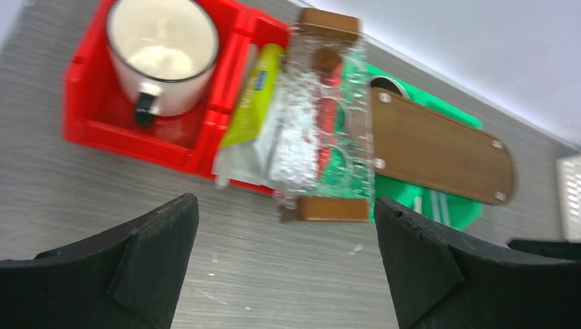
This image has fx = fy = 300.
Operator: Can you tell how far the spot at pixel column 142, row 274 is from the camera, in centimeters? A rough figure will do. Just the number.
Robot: 9
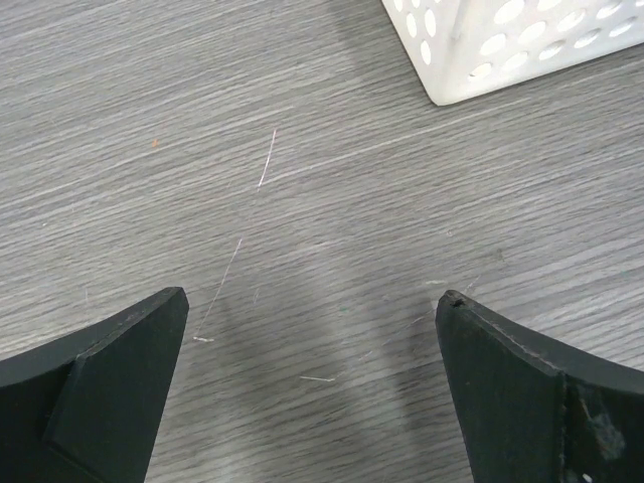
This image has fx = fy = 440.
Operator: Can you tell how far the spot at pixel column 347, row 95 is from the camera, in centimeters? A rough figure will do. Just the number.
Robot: 20
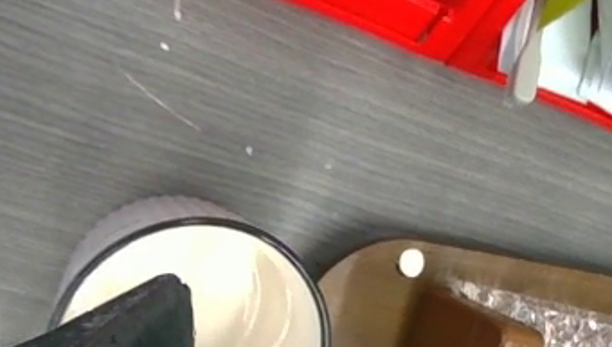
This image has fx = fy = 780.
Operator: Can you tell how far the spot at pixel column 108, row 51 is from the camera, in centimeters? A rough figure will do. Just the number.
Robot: 34
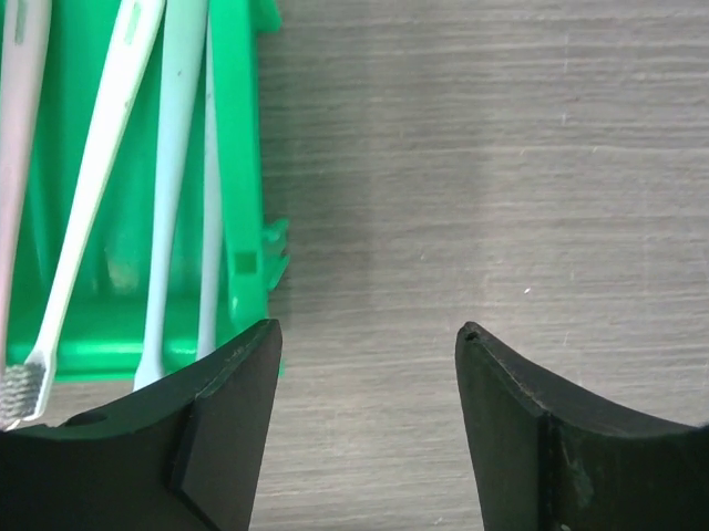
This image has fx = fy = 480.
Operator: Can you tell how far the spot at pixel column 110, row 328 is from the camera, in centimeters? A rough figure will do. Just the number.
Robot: 19
